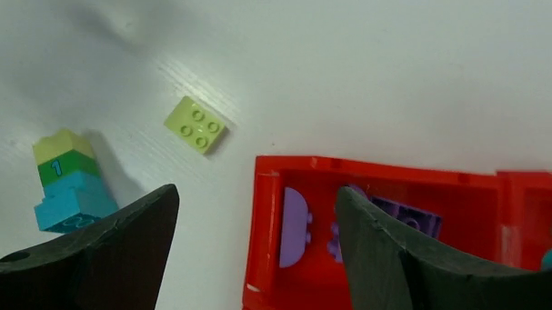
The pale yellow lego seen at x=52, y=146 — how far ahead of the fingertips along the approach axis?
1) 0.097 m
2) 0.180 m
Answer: 1
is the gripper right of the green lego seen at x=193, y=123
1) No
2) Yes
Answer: 2
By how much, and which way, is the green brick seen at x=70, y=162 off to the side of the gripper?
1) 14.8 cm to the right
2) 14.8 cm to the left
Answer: 2
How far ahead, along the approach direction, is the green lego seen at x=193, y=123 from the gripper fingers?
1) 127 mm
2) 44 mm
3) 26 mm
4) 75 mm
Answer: 1
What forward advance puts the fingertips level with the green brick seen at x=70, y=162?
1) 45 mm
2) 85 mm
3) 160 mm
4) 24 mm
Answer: 2
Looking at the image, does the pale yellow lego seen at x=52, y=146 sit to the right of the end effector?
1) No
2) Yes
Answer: 1
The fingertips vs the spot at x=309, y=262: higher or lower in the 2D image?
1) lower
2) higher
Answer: 2
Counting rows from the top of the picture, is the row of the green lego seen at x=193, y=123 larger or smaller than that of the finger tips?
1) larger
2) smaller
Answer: 2
